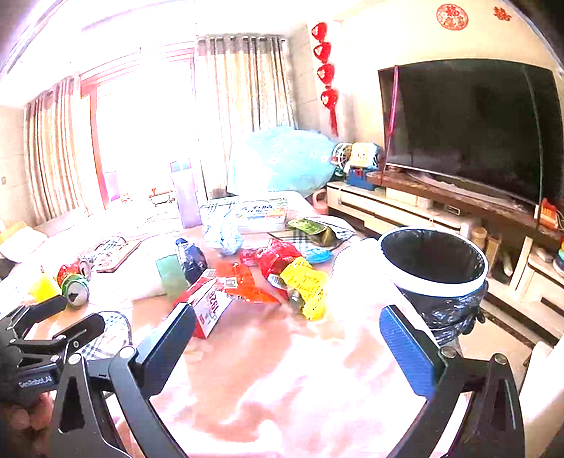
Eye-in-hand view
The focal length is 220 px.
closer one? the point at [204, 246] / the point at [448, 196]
The point at [204, 246].
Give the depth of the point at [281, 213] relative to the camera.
0.530 m.
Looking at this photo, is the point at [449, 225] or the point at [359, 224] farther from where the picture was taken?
The point at [359, 224].
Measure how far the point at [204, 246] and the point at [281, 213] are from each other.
0.195 m.
